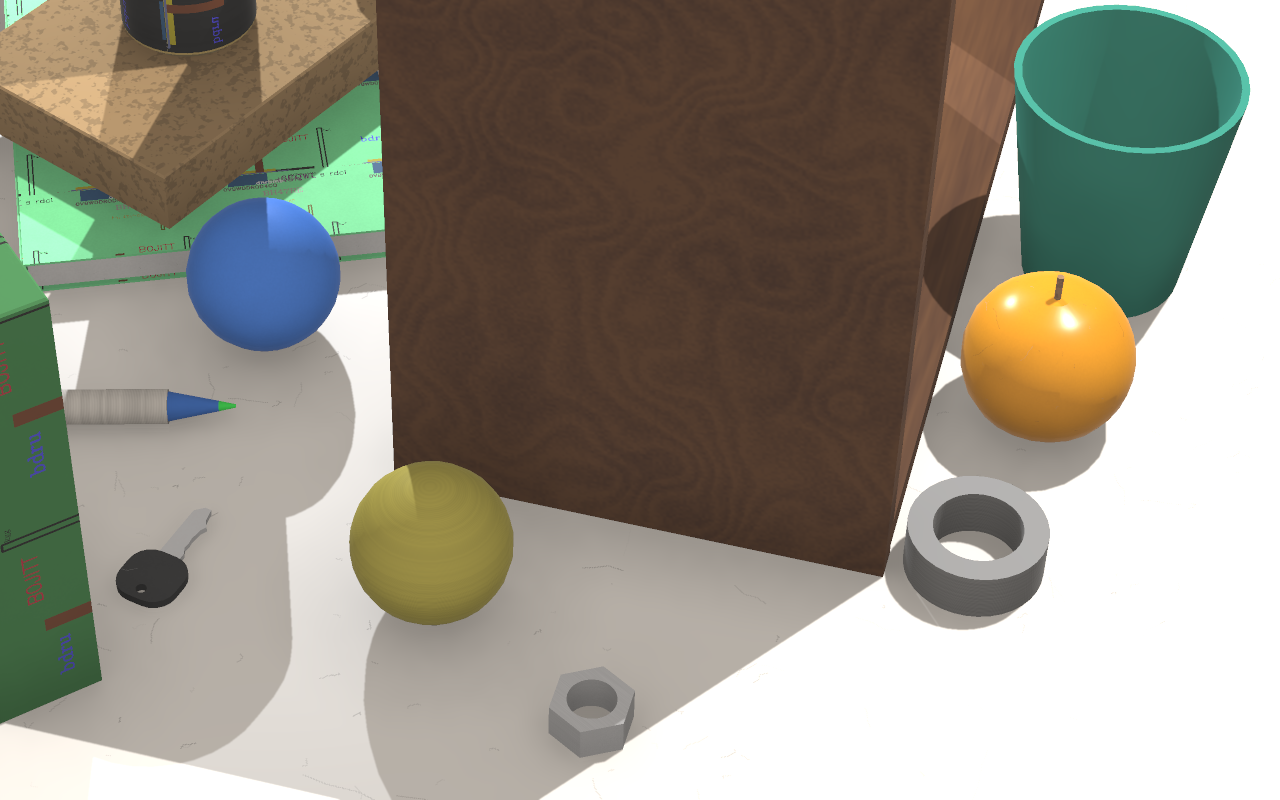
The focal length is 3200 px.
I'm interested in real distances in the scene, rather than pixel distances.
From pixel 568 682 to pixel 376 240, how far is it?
0.783 feet

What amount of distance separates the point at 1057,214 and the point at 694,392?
0.183 m

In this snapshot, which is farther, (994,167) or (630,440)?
(994,167)

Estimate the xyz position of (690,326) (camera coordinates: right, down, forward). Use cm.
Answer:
(1.7, -2.4, 106.4)

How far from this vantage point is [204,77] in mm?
1245

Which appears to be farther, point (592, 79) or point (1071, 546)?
point (1071, 546)

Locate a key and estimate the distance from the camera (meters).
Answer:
[161, 566], 1.114 meters

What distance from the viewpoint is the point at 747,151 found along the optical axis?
3.300 ft

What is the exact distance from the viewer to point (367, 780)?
1.053m

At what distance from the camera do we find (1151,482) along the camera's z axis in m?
1.160

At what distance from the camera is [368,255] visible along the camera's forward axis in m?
1.234

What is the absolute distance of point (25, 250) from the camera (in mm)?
1211

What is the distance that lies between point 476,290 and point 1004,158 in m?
0.296

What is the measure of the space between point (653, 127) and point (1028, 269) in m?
0.266

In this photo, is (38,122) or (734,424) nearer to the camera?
(734,424)

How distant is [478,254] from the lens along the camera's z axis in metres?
1.067

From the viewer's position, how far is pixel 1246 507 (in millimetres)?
1152

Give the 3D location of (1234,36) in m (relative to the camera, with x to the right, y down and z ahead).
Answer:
(0.250, -0.153, 1.348)
